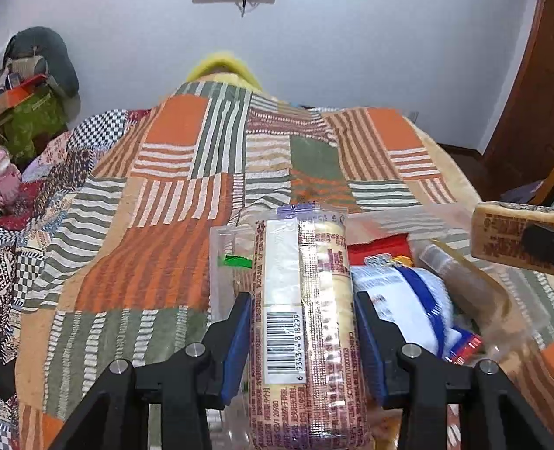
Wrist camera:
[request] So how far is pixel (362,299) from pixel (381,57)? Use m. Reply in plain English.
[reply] Estimated: 1.651 meters.
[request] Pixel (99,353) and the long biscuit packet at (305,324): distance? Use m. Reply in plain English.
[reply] I'd say 0.216 meters.
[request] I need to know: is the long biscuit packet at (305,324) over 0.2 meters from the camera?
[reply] no
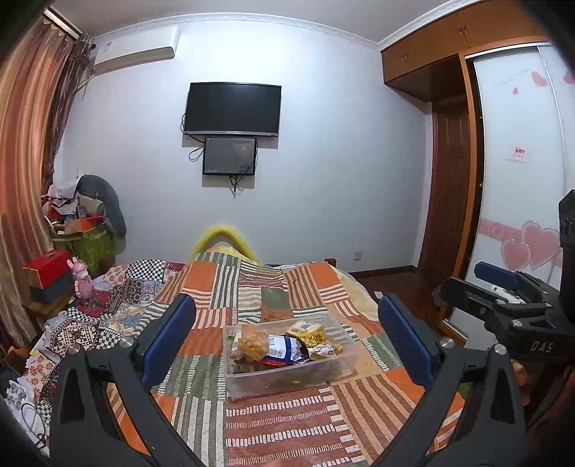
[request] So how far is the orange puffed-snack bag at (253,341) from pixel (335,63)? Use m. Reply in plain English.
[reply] Estimated: 2.194 meters.
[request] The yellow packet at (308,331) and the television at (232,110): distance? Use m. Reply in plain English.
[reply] I'd say 1.584 meters.
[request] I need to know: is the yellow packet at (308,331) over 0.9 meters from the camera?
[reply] no
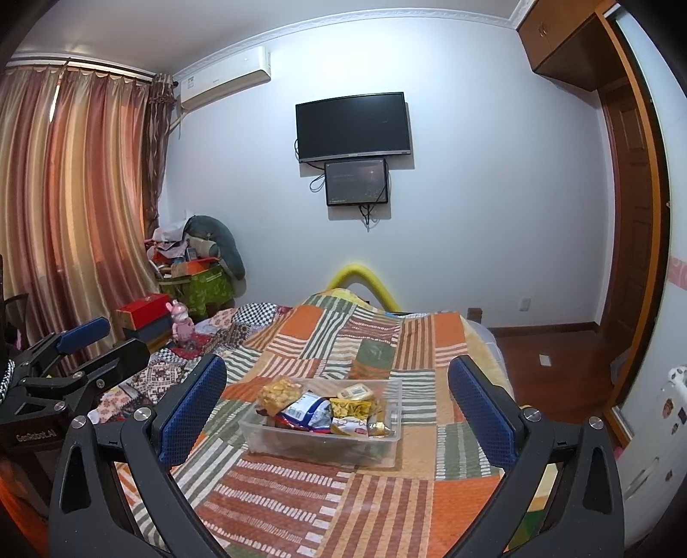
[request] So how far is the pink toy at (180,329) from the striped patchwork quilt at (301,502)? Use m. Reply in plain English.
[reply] Estimated: 1.104 meters.
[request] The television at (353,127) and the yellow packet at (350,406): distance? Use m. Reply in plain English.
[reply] I'd say 1.605 meters.
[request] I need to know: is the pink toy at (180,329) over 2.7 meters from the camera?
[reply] no
